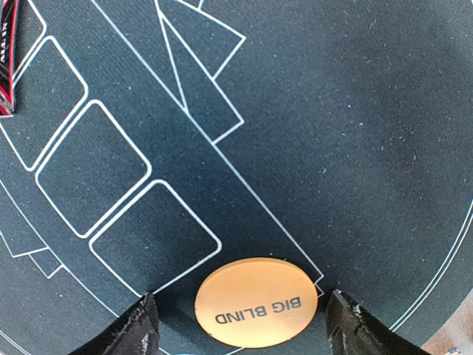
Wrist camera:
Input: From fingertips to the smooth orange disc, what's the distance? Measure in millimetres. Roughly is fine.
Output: About 9 millimeters from the smooth orange disc.
